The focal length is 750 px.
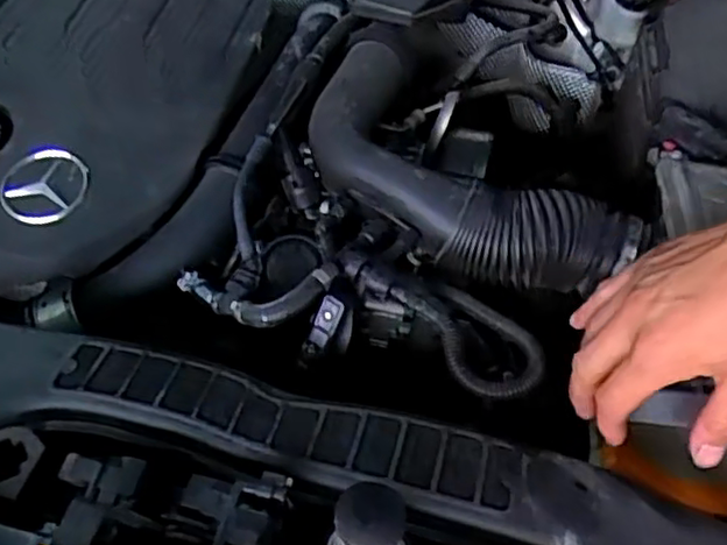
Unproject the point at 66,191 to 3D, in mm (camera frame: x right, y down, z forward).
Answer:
(-238, -65, 601)

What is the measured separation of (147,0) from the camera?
2.299 ft

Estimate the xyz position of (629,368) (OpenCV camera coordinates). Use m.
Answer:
(0.141, 0.051, 0.398)

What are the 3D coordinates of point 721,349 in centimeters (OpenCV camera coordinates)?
(17.8, 3.8, 37.1)

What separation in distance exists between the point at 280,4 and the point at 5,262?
54.2cm

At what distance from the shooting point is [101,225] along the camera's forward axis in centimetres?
57.7

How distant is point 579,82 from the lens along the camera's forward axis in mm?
885

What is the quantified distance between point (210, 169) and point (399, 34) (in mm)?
210

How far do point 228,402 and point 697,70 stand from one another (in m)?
0.474

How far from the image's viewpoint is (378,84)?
0.643 meters

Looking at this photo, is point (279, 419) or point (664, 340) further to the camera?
point (279, 419)

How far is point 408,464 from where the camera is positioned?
423mm

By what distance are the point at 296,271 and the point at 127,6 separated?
12.67 inches

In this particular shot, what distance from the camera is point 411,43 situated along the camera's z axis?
0.673 metres

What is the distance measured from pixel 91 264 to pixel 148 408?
182 millimetres

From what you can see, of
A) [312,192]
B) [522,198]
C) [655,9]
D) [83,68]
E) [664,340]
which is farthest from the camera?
[655,9]

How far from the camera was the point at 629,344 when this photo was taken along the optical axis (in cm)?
40.0

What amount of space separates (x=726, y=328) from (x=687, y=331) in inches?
0.69

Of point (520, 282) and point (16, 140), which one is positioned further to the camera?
point (16, 140)

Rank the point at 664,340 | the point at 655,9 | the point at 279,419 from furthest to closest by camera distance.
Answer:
the point at 655,9 → the point at 279,419 → the point at 664,340

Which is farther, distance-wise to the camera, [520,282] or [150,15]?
[150,15]

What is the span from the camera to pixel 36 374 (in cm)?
46.4

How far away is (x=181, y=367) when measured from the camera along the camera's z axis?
0.472 metres
